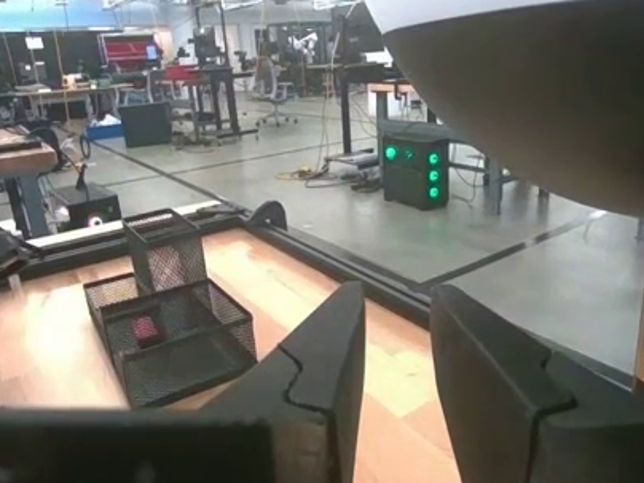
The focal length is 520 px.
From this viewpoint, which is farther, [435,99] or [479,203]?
[479,203]

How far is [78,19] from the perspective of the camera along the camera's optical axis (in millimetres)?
4573

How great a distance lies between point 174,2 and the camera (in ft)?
15.619

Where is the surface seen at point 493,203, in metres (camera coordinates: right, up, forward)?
(1.165, 0.261, 3.449)

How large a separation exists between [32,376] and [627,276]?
100.47 inches

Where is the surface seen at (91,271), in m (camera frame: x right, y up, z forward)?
(-0.300, -0.039, 0.693)

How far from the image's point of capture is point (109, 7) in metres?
4.581

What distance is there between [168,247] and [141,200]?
12.151 feet

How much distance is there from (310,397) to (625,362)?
2.043 m

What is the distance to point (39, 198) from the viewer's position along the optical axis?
1.990 metres

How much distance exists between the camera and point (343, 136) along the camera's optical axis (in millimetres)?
4642

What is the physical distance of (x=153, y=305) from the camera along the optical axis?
1.636 feet

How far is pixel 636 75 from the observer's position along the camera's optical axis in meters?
0.077

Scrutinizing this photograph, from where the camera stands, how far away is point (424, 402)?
382mm

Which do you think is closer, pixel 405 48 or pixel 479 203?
pixel 405 48

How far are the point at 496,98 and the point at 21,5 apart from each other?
528.4 centimetres

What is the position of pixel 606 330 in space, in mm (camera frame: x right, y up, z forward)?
(1112, -348, 1964)

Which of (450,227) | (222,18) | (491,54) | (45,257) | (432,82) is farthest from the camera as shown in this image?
(222,18)

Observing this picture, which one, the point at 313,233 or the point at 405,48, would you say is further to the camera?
the point at 313,233

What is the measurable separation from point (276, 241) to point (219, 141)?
4707 millimetres

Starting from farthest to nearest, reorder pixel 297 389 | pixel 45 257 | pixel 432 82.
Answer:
pixel 45 257
pixel 432 82
pixel 297 389

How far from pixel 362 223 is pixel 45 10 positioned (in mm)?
3358

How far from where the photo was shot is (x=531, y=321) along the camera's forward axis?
2.079m
